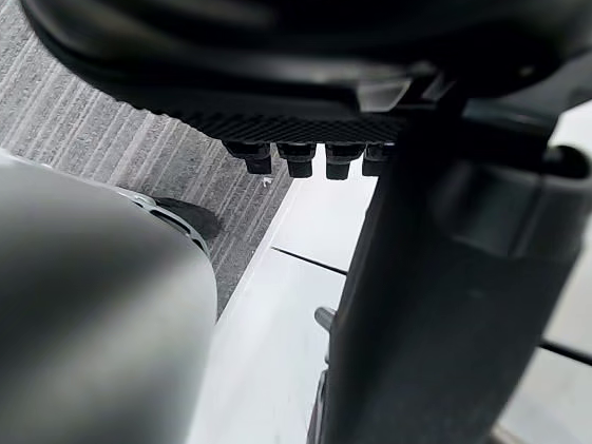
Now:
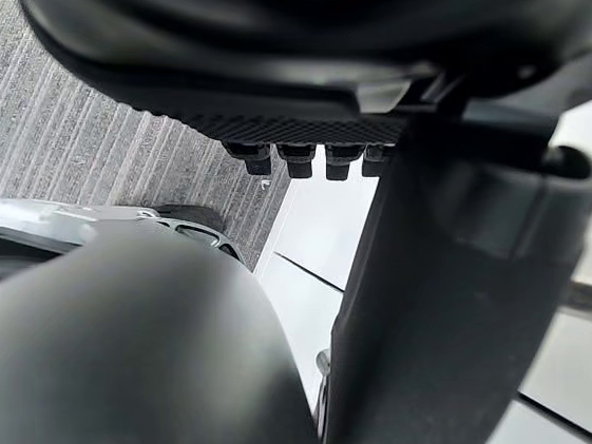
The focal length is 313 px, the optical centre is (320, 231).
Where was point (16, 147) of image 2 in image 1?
[24, 119]
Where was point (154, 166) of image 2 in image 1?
[159, 152]
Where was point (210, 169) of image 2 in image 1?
[214, 161]
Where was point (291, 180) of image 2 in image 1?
[293, 180]
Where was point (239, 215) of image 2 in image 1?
[238, 209]
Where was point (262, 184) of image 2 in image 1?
[264, 181]
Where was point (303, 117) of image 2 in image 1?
on the gripper
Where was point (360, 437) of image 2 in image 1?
on the gripper
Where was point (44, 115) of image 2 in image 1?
[57, 91]
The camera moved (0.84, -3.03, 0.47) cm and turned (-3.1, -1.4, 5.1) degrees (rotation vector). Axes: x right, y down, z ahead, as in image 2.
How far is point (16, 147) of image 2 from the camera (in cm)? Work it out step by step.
In image 1: (24, 119)
Lens distortion: small
Without the rotation = (24, 119) rotated by (3.1, 1.4, -5.1) degrees = (23, 129)
Shift in y = 129 − 147 = -18 px
Pixels from centre = 129 − 231 = -102 px
Depth = (focal length × move down − pixels from centre × move ahead) ÷ shift = (313 × (-3.03) − (-102) × 0.47) ÷ (-18) = (-948.39 − (-47.94)) ÷ (-18) = -900.45 ÷ (-18) = 50.0 cm
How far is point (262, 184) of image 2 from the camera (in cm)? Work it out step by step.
In image 1: (264, 181)
Lens distortion: small
Without the rotation = (264, 181) rotated by (3.1, 1.4, -5.1) degrees = (266, 169)
Shift in y = 169 − 184 = -15 px
Pixels from centre = 169 − 231 = -62 px
Depth = (focal length × move down − pixels from centre × move ahead) ÷ shift = (313 × (-3.03) − (-62) × 0.47) ÷ (-15) = (-948.39 − (-29.14)) ÷ (-15) = -919.25 ÷ (-15) = 61.3 cm
